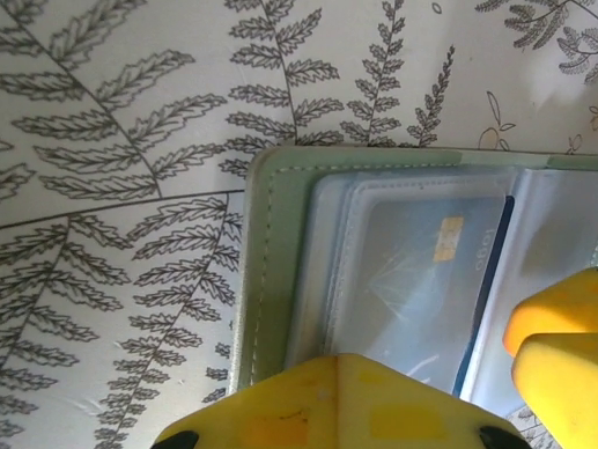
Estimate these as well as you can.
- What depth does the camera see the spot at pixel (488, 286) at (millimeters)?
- 128 mm
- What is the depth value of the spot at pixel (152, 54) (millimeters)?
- 65 mm
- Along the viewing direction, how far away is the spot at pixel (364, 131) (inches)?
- 3.6 in
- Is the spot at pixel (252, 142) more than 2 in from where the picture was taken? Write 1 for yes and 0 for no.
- 1
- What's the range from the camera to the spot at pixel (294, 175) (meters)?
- 0.080 m
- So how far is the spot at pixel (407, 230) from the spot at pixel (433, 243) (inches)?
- 0.4 in
